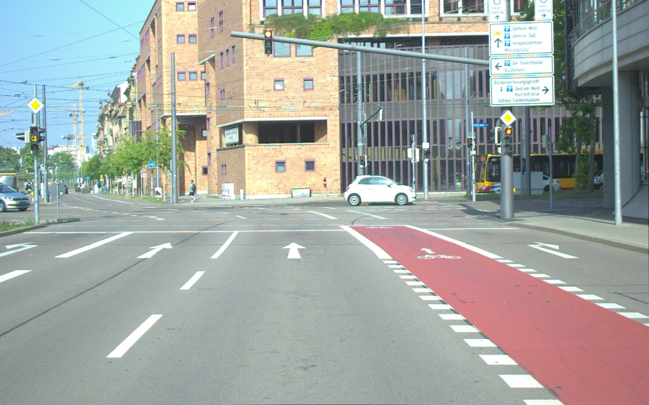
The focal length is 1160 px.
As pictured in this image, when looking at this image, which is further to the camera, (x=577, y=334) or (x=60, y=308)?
(x=60, y=308)

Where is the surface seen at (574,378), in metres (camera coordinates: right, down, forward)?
(1.94, 1.38, 8.91)

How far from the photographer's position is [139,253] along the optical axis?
2270cm

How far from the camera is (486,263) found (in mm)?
20325

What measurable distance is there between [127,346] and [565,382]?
3.95 metres

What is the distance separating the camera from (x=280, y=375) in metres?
8.98

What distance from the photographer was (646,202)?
1286 inches

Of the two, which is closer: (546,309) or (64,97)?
(546,309)

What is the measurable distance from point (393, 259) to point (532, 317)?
8.62 metres

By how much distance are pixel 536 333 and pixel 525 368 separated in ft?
7.03

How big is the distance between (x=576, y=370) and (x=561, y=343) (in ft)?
4.49

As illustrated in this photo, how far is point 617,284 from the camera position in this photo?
54.6 feet

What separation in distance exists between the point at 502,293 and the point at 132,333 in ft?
19.2

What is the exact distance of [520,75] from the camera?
40.4 m

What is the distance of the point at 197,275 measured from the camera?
1787 cm

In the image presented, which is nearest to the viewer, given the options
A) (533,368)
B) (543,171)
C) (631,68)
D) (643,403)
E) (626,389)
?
(643,403)

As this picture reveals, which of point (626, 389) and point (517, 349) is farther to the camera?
point (517, 349)

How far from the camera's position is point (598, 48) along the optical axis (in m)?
40.1

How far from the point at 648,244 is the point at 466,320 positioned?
40.0 ft

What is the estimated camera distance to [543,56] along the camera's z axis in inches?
1585

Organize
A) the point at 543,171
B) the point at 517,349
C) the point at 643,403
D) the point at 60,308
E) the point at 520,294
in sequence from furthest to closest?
the point at 543,171 → the point at 520,294 → the point at 60,308 → the point at 517,349 → the point at 643,403

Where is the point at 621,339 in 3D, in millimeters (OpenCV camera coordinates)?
(2858, 1337, 11071)

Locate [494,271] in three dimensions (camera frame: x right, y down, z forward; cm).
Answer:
(279, 117, 1880)
